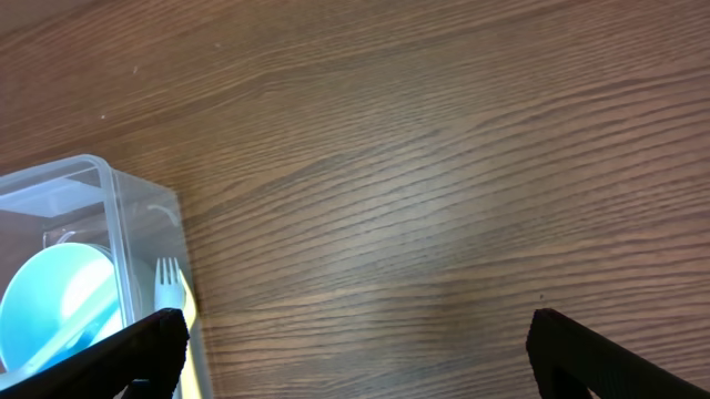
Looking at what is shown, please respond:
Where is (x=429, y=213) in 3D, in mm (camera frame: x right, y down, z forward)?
(67, 13, 312)

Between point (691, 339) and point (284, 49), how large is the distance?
0.419 meters

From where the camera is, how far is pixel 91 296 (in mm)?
330

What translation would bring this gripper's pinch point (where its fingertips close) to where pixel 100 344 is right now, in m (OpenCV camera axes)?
(-0.051, -0.005, -0.022)

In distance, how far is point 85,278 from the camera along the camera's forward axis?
1.089 ft

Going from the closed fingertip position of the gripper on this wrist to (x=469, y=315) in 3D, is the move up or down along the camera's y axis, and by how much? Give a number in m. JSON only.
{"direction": "down", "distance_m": 0.061}

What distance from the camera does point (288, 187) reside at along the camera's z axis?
0.338 meters

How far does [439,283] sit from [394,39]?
228 millimetres

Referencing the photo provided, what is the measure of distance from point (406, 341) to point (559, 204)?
17.0cm

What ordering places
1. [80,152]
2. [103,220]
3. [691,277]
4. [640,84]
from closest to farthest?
1. [691,277]
2. [640,84]
3. [103,220]
4. [80,152]

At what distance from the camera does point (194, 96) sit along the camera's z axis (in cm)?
37.1

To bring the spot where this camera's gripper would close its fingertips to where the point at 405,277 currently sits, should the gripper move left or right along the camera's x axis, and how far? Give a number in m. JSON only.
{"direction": "right", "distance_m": 0.046}

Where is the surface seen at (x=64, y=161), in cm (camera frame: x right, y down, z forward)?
(-21.7, -2.8, 26.9)

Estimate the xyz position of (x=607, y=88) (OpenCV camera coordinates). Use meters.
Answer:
(0.215, -0.093, 0.300)

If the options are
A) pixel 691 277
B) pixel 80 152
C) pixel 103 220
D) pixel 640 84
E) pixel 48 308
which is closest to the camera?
pixel 691 277

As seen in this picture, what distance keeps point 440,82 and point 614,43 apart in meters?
0.147

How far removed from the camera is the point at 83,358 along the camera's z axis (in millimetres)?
66

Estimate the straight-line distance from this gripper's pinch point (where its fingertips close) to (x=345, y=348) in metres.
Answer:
0.233

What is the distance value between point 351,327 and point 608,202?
0.770 feet

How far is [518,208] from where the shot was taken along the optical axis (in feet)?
0.981

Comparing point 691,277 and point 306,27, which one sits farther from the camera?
point 306,27

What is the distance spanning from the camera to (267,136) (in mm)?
350

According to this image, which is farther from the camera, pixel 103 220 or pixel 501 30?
pixel 103 220

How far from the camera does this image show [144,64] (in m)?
0.389

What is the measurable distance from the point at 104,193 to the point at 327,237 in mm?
175

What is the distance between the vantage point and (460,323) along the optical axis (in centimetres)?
29.4
